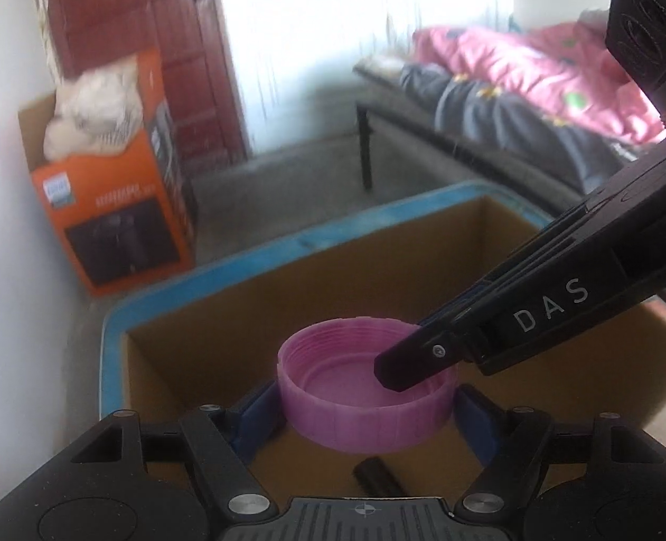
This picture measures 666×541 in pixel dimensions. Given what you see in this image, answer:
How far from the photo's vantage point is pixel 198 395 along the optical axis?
293 mm

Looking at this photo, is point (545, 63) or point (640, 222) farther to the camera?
point (545, 63)

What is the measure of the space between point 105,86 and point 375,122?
0.92 m

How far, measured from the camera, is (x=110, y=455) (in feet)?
0.25

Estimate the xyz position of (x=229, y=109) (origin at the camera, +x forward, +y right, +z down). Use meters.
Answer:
(1.753, -0.506, -0.778)

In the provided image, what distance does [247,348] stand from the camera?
293 millimetres

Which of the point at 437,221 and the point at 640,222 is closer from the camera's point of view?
the point at 640,222

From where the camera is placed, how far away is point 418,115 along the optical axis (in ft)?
2.97

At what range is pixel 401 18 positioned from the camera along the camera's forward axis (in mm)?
1721

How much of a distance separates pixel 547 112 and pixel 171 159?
1144 mm

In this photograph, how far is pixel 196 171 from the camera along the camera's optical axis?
185.0 cm

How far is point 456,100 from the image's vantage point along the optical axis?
0.75m

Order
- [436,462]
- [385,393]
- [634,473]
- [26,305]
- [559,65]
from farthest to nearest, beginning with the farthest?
[26,305] → [559,65] → [436,462] → [385,393] → [634,473]

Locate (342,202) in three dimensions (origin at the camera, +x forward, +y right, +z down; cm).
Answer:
(149.3, 3.4, -25.8)

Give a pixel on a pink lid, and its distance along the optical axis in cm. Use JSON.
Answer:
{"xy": [366, 384], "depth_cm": 16.0}

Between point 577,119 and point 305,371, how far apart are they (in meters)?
0.73

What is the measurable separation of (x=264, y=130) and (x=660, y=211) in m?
1.99

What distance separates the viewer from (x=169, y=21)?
140.3 cm
